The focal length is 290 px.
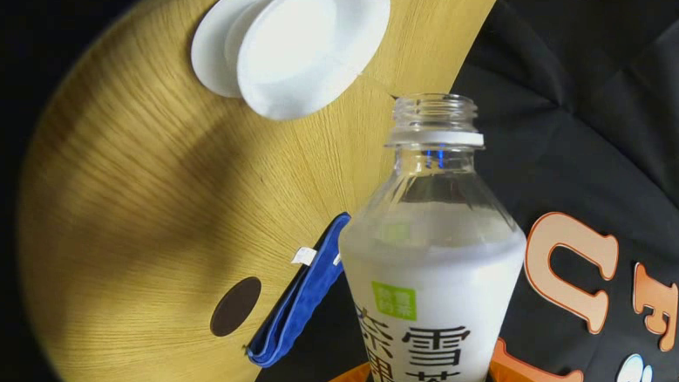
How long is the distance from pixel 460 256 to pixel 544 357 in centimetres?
61.7

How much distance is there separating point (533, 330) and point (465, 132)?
1.963ft

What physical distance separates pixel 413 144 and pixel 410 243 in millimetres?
34

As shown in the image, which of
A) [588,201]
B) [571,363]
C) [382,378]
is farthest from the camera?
[588,201]

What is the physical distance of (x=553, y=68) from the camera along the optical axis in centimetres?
50.7

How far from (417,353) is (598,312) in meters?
0.70

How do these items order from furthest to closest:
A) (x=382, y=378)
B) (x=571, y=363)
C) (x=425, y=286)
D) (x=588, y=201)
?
(x=588, y=201) > (x=571, y=363) > (x=382, y=378) > (x=425, y=286)

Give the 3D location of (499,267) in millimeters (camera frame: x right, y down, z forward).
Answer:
(41, 22, 62)

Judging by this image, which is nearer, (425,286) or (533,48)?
(425,286)

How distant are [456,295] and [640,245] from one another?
929 millimetres

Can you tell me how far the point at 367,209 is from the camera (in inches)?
3.39

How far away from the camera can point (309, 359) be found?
47.9 centimetres

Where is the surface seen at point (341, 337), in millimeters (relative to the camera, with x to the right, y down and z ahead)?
(-14, 323, 491)

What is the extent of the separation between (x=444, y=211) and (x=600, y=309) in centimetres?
72.3

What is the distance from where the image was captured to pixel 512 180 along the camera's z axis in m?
0.57

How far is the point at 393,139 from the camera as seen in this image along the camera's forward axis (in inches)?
3.37

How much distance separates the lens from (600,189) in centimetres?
51.7

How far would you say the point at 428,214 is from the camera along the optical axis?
0.07 meters

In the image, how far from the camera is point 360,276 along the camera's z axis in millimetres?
77

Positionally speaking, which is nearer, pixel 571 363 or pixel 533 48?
pixel 571 363

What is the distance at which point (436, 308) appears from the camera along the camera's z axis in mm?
65

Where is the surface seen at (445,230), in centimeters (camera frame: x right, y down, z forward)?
(2.7, 1.1, 6.8)
